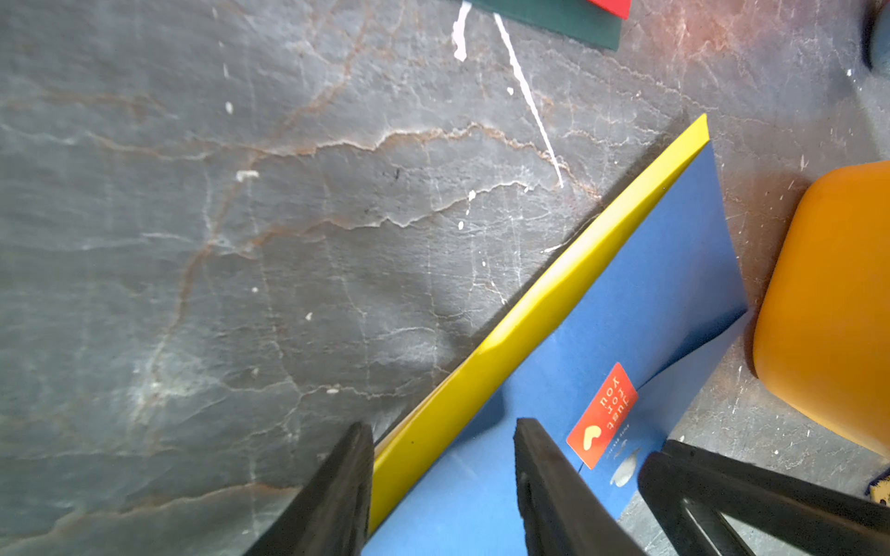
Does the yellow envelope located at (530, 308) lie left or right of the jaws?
right

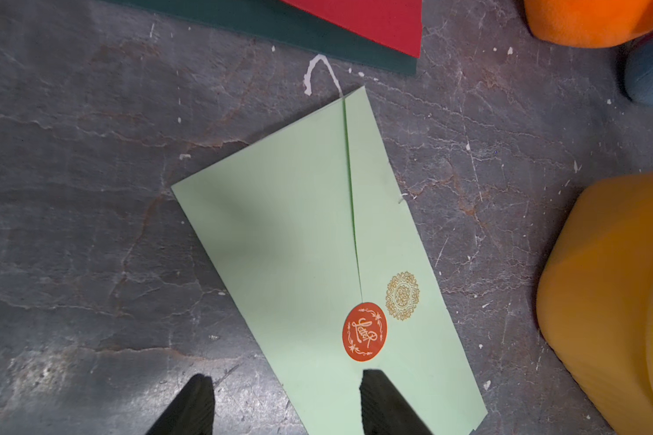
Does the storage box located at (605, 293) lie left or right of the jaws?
right

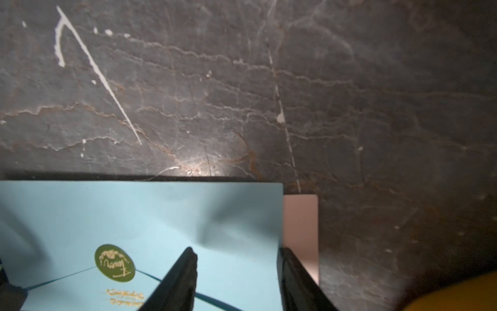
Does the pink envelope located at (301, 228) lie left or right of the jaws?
right

